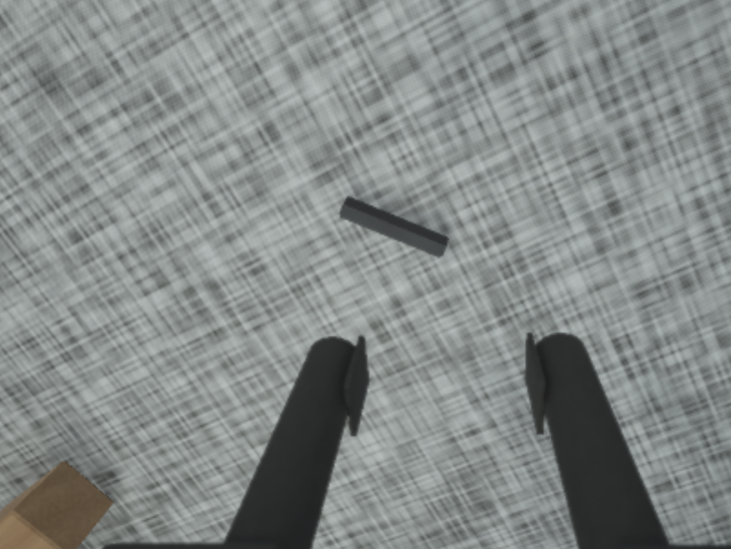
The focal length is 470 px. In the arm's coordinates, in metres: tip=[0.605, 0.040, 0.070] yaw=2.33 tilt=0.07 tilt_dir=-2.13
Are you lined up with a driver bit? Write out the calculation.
Driver bit: at (393, 226)
Spot straight below the gripper: (451, 254)
Error right in the picture: about -0.019 m
Error up in the picture: about 0.014 m
Picture right, in the arm's axes = (cos(yaw), sin(yaw)) = (cos(2.33), sin(2.33)) = (-0.688, 0.725)
Picture up, in the arm's axes = (-sin(yaw), cos(yaw)) = (-0.725, -0.688)
Move = error right * picture right + error up * picture up = -0.019 * (-0.688, 0.725) + 0.014 * (-0.725, -0.688) = (0.003, -0.023) m
Target = tip + move = (0.605, 0.040) + (0.003, -0.023) = (0.608, 0.017) m
Distance to move = sqrt(0.003^2 + (-0.023)^2) = 0.023 m
Lined up (within 0.02 m)? 0.023 >= 0.02, so no
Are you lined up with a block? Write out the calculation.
Block: at (35, 531)
Spot straight below the gripper: (451, 254)
Error right in the picture: about -0.164 m
Error up in the picture: about -0.101 m
Picture right, in the arm's axes = (cos(yaw), sin(yaw)) = (cos(2.33), sin(2.33)) = (-0.688, 0.725)
Picture up, in the arm's axes = (-sin(yaw), cos(yaw)) = (-0.725, -0.688)
Move = error right * picture right + error up * picture up = -0.164 * (-0.688, 0.725) + (-0.101) * (-0.725, -0.688) = (0.186, -0.049) m
Target = tip + move = (0.605, 0.040) + (0.186, -0.049) = (0.791, -0.009) m
Distance to move = sqrt(0.186^2 + (-0.049)^2) = 0.192 m
Lined up (within 0.02 m)? 0.192 >= 0.02, so no
